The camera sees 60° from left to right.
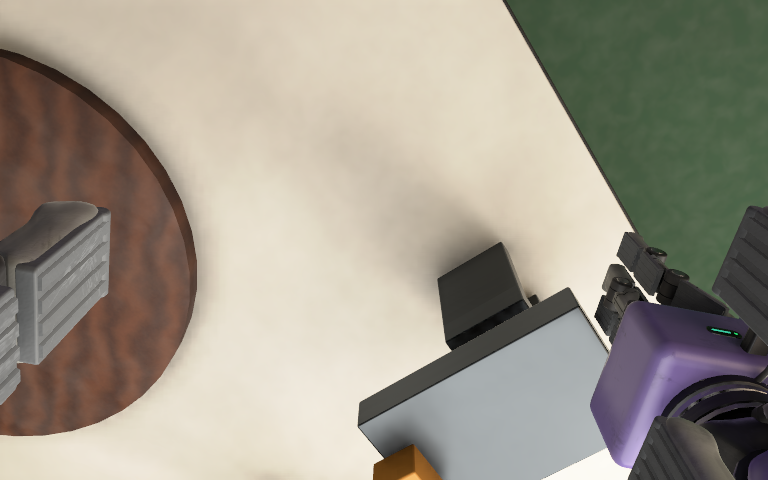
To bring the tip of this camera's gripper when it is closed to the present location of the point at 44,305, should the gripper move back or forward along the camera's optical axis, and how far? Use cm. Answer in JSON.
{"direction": "back", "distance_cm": 3.1}

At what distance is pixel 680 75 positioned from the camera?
153.0 centimetres

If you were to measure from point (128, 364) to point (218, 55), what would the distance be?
346 mm

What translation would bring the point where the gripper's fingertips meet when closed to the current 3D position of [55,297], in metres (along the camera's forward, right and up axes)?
(-0.027, -0.063, 0.004)

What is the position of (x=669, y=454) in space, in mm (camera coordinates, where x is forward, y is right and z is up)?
(146, 63, -48)

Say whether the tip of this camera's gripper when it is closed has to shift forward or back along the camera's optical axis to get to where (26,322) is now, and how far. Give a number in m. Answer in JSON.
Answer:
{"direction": "back", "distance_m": 0.031}

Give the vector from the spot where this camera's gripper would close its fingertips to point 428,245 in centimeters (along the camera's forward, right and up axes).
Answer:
(54.8, 4.3, 0.8)

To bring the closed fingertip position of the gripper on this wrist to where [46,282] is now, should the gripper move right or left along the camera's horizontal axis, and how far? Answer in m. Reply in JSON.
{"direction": "left", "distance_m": 0.063}

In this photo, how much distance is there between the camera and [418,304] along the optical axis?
722 millimetres

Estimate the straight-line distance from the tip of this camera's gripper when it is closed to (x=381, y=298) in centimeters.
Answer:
57.5

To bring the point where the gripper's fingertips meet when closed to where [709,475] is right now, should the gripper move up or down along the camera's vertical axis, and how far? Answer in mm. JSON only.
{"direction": "down", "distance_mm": 35}

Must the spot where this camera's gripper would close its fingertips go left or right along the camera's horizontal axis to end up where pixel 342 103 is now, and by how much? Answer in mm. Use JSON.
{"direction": "left", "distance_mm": 44}

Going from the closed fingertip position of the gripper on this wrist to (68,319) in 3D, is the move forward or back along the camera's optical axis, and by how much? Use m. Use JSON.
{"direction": "back", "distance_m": 0.020}

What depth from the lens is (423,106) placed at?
0.638m

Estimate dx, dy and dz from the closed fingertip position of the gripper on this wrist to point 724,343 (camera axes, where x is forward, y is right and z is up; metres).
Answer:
(0.195, 0.172, -0.040)

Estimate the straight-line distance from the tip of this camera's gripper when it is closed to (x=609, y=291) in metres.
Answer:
0.365

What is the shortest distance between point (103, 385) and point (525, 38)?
57.6cm

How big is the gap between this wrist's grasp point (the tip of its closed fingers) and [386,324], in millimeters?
591

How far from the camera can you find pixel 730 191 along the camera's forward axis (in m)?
1.636

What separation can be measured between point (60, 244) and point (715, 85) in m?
1.682
